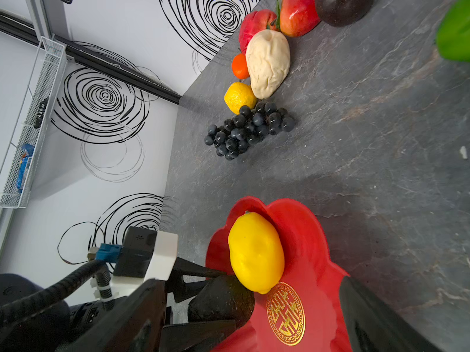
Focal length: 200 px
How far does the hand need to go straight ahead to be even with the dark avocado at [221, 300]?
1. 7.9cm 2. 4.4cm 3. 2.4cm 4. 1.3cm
1
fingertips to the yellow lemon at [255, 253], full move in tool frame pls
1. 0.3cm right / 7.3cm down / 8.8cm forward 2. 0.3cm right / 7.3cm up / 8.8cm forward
1
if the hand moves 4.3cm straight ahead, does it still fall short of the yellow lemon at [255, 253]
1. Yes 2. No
1
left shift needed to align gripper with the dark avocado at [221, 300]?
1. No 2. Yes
2
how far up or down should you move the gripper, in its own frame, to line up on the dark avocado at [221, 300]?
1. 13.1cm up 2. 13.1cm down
2
